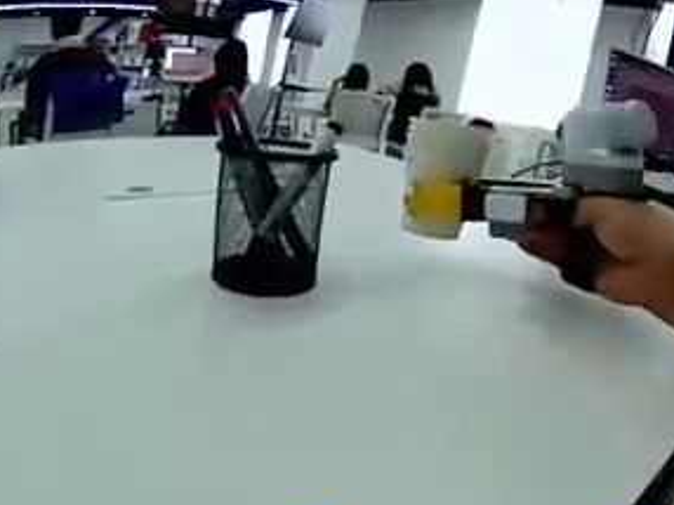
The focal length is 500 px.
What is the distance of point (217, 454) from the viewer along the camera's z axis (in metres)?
0.192

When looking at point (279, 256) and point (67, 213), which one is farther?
point (67, 213)

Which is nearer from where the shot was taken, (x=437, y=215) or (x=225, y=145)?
(x=225, y=145)

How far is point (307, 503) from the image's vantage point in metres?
0.171

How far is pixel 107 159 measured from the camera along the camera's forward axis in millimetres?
808

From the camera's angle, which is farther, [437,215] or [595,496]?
[437,215]

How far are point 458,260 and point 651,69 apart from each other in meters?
0.739

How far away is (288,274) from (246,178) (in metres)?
0.073

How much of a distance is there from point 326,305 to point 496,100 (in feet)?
17.998

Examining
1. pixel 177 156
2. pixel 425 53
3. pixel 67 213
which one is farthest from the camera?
pixel 425 53

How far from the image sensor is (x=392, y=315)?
1.115ft

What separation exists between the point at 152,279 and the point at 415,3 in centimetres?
664.6

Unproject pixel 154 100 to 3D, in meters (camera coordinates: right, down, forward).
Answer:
(-1.209, -0.969, 2.965)

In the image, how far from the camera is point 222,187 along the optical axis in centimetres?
34.3

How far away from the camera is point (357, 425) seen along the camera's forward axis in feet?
0.721

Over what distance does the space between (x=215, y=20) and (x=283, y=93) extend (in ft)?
3.064

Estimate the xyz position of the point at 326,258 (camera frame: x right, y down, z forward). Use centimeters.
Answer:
(-0.9, 0.5, 43.9)

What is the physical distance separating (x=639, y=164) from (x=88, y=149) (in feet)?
3.064

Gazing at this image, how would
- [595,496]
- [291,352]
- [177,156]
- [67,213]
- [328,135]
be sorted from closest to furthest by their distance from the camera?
[595,496] → [291,352] → [328,135] → [67,213] → [177,156]

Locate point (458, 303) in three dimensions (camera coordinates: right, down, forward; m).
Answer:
(0.093, 0.039, 0.375)

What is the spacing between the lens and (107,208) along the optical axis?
1.694 ft

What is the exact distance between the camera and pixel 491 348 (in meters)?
0.308

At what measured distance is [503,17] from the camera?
16.841ft
